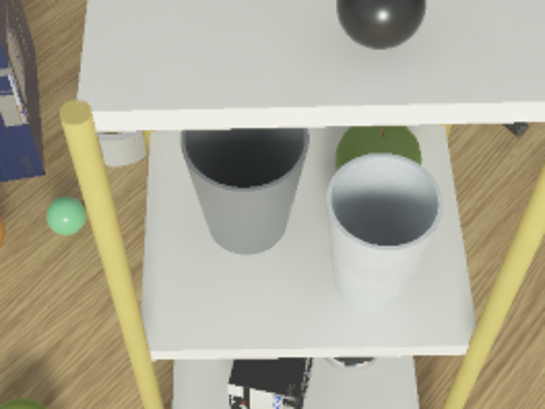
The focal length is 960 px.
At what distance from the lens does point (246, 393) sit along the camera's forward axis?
2.671 feet

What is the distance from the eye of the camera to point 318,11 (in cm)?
49.0

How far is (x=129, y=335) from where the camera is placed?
2.113ft

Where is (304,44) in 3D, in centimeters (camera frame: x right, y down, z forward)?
(1.6, -7.9, 47.8)

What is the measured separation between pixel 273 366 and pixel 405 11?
43.6cm

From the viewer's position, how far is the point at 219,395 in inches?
37.56

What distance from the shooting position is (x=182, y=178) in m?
0.764

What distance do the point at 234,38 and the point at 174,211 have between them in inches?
11.31

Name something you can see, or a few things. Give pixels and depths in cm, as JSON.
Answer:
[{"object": "ball", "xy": [380, 3], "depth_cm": 44.2}, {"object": "cup", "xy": [246, 166], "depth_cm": 73.6}]

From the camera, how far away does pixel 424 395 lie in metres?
0.972

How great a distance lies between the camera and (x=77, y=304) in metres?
1.024

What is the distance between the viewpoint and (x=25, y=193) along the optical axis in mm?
1101

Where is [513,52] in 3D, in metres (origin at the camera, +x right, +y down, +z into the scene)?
(0.117, -0.074, 0.475)
